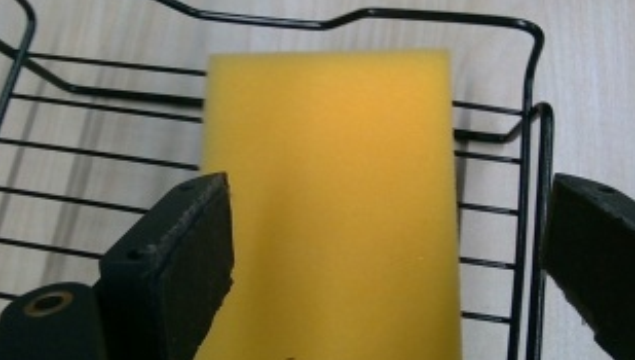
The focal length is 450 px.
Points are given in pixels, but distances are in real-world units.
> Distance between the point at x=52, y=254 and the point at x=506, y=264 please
181 millimeters
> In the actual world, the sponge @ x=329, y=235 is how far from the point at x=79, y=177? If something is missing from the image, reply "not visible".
133 millimeters
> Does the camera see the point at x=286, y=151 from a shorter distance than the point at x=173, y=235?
No
